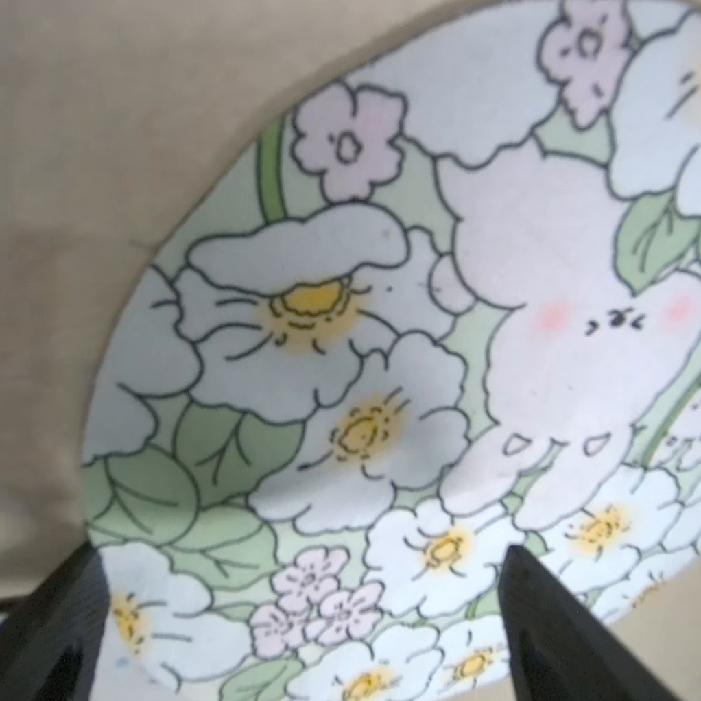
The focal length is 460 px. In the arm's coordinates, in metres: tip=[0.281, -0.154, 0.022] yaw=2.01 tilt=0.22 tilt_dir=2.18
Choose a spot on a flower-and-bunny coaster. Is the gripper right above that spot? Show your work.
Flower-and-bunny coaster: pixel (463, 351)
Spot straight below the gripper: (317, 546)
Error right in the image: about 0.029 m
Error up in the image: about 0.042 m
Image right, in the arm's axes = (cos(yaw), sin(yaw)) = (cos(2.01), sin(2.01)) = (-0.425, 0.905)
Image up, in the arm's axes = (-sin(yaw), cos(yaw)) = (-0.905, -0.425)
Move = error right * image right + error up * image up = 0.029 * (-0.425, 0.905) + 0.042 * (-0.905, -0.425) = (-0.050, 0.008) m
New position = tip + move = (0.281, -0.154) + (-0.050, 0.008) = (0.231, -0.146) m
Length of the move = sqrt((-0.050)^2 + 0.008^2) = 0.051 m
Lined up (within 0.02 m)? 0.051 >= 0.02, so no
